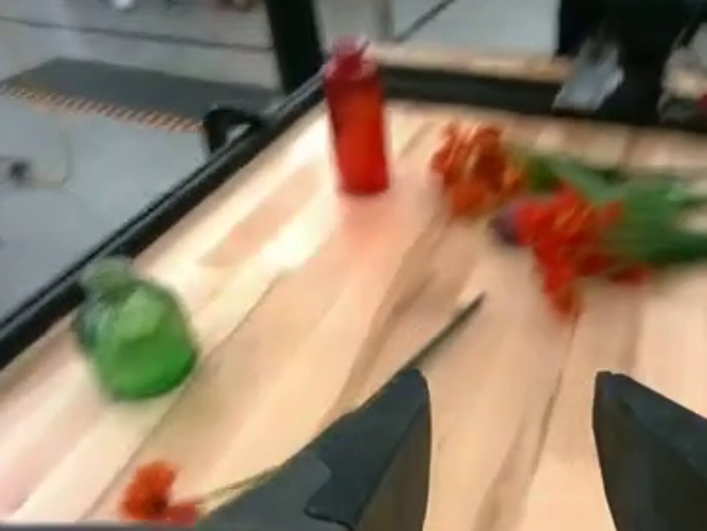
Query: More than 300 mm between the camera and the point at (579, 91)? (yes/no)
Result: yes
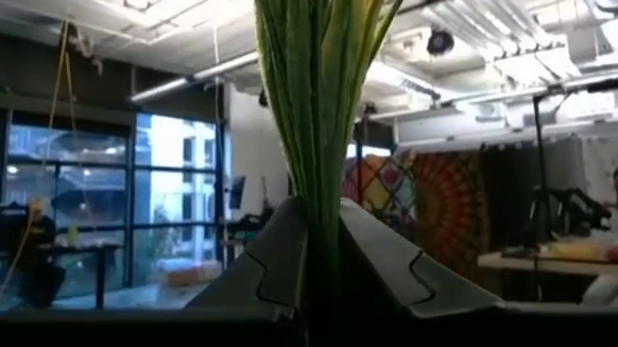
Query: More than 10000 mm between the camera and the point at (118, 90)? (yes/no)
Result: no
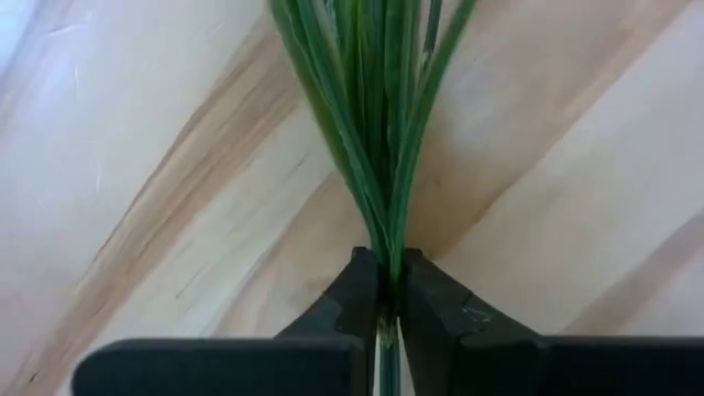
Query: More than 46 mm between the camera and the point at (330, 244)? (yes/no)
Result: yes
